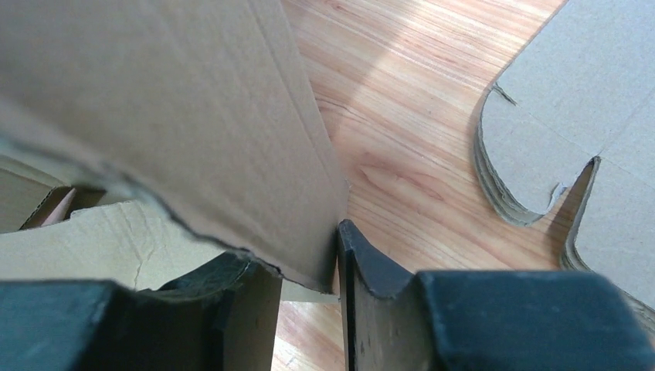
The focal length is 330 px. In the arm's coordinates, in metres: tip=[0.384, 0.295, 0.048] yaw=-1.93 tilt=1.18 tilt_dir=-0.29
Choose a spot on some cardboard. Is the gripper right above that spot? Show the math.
Cardboard: pixel (567, 115)
Going straight down, the gripper lands at: (311, 223)
Error right in the image ≈ 0.125 m
Error up in the image ≈ 0.053 m
Image right, in the arm's axes = (cos(yaw), sin(yaw)) = (cos(-1.93), sin(-1.93)) = (-0.352, -0.936)
Image up, in the arm's axes = (-sin(yaw), cos(yaw)) = (0.936, -0.352)
Move = error right * image right + error up * image up = 0.125 * (-0.352, -0.936) + 0.053 * (0.936, -0.352) = (0.006, -0.136) m
Target = tip + move = (0.384, 0.295) + (0.006, -0.136) = (0.390, 0.159) m
Distance to move = sqrt(0.006^2 + (-0.136)^2) = 0.136 m
Lined up (within 0.02 m)? 0.136 >= 0.02, so no
